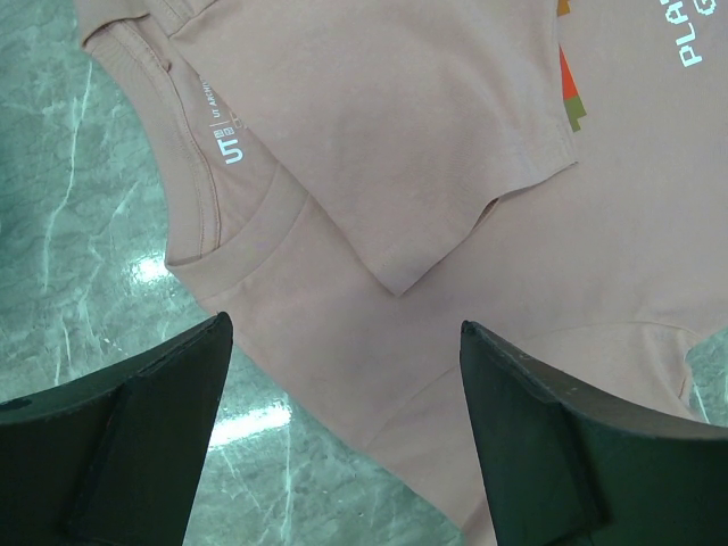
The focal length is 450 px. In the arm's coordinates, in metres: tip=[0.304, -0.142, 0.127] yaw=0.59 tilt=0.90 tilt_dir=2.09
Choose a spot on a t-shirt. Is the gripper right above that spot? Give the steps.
T-shirt: pixel (337, 141)
Spot straight below the gripper: (335, 308)
Error right in the picture ≈ -0.001 m
Error up in the picture ≈ 0.096 m
Picture right, in the arm's axes = (cos(yaw), sin(yaw)) = (cos(0.59), sin(0.59)) = (0.831, 0.556)
Picture up, in the arm's axes = (-sin(yaw), cos(yaw)) = (-0.556, 0.831)
Move = error right · picture right + error up · picture up = -0.001 · (0.831, 0.556) + 0.096 · (-0.556, 0.831) = (-0.054, 0.079) m
Target = tip + move = (0.304, -0.142) + (-0.054, 0.079) = (0.250, -0.063) m
Length of the move = √((-0.054)² + 0.079²) = 0.096 m
Lined up (within 0.02 m)? 0.096 ≥ 0.02, so no
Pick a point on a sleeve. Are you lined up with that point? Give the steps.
Sleeve: pixel (411, 110)
Spot straight below the gripper: (335, 308)
Error right in the picture ≈ 0.041 m
Error up in the picture ≈ 0.116 m
Picture right, in the arm's axes = (cos(yaw), sin(yaw)) = (cos(0.59), sin(0.59)) = (0.831, 0.556)
Picture up, in the arm's axes = (-sin(yaw), cos(yaw)) = (-0.556, 0.831)
Move = error right · picture right + error up · picture up = 0.041 · (0.831, 0.556) + 0.116 · (-0.556, 0.831) = (-0.030, 0.119) m
Target = tip + move = (0.304, -0.142) + (-0.030, 0.119) = (0.274, -0.023) m
Length of the move = √((-0.030)² + 0.119²) = 0.123 m
Lined up (within 0.02 m)? 0.123 ≥ 0.02, so no
